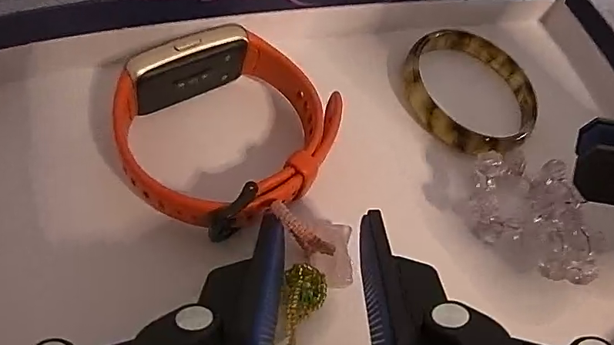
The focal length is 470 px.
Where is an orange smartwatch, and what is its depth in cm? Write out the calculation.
Pixel: (197, 65)
Edges: (121, 73), (312, 183)
Size in pixels = √((312 - 121)² + (183 - 73)²) = 220 px
Real size ≈ 6.6 cm
Distance from the camera = focal length · real size / size in pixels = 470 · 6.6 / 220 = 14.1 cm
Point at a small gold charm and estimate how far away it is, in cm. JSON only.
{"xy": [304, 279], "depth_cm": 12.7}
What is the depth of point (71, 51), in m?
0.147
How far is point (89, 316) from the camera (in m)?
0.110
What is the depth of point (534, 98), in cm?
19.1
